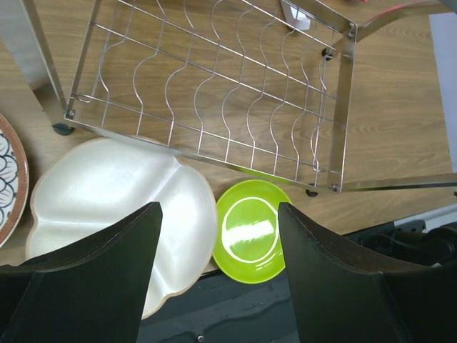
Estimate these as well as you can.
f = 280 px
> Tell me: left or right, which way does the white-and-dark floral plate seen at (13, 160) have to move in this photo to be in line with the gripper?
right
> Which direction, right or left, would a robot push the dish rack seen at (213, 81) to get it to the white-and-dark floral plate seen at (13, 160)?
left
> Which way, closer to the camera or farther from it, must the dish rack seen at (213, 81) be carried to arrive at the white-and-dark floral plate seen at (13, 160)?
closer
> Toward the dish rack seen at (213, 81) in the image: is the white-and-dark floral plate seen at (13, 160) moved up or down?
up
